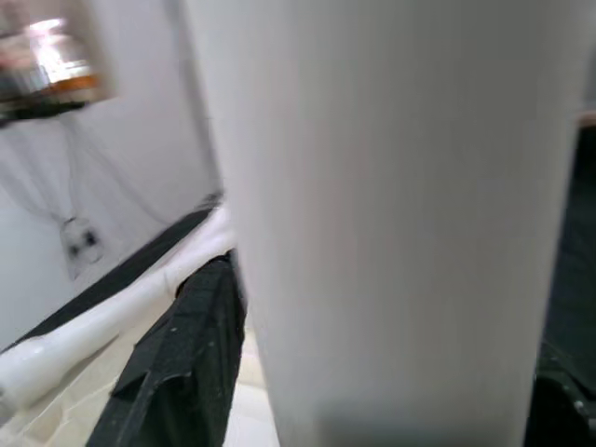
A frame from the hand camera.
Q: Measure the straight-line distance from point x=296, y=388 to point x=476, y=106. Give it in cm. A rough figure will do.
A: around 5cm
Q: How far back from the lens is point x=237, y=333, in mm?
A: around 82mm
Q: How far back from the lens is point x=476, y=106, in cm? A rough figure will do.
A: around 4cm
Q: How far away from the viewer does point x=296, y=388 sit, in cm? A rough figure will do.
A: around 6cm
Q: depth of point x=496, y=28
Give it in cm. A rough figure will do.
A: around 4cm
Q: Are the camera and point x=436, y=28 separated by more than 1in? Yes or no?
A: yes
